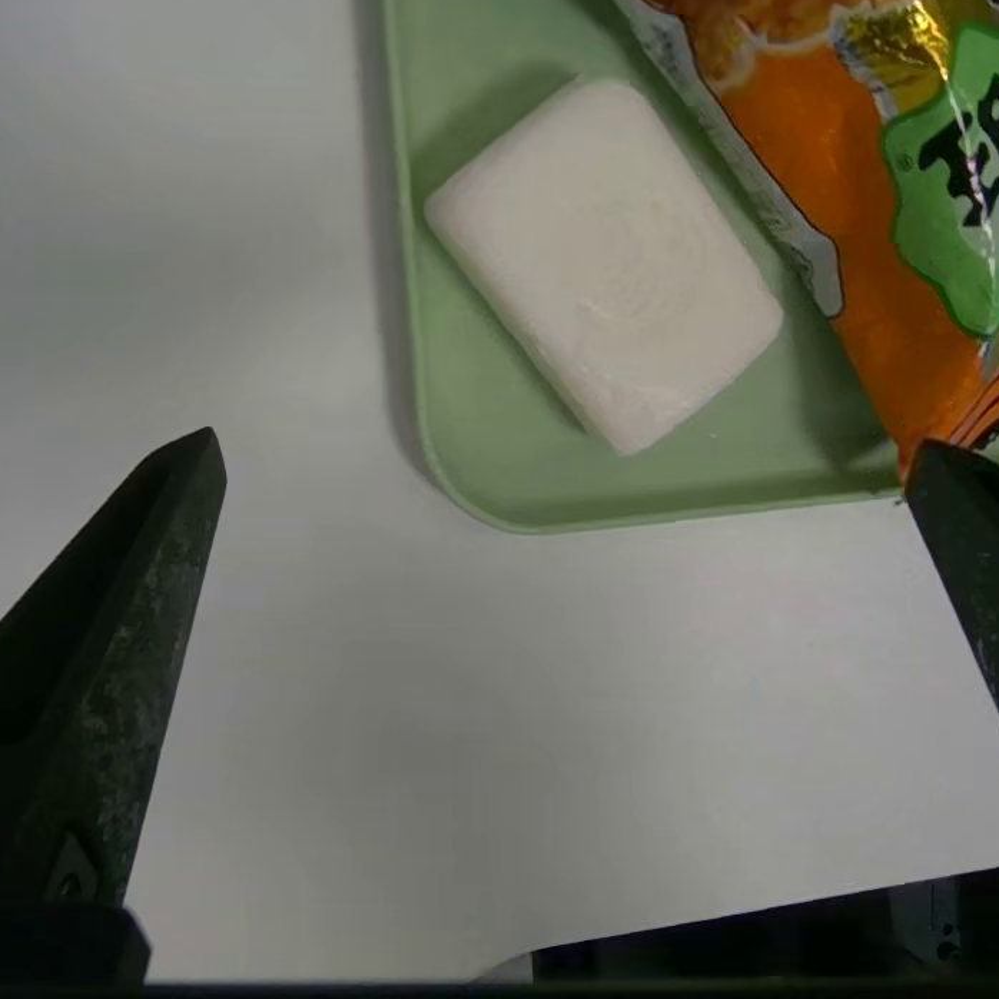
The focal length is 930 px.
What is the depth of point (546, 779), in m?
0.29
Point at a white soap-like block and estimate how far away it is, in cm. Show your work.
Pixel: (578, 223)
Endpoints: (512, 127), (713, 397)
Apparent size = sqrt((713 - 512)^2 + (397 - 127)^2) = 337 px
Actual size ≈ 8.5 cm
Distance from the camera = focal length * actual size / apparent size = 930 * 8.5 / 337 = 23.5 cm
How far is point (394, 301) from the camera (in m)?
0.26
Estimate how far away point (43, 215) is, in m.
0.24
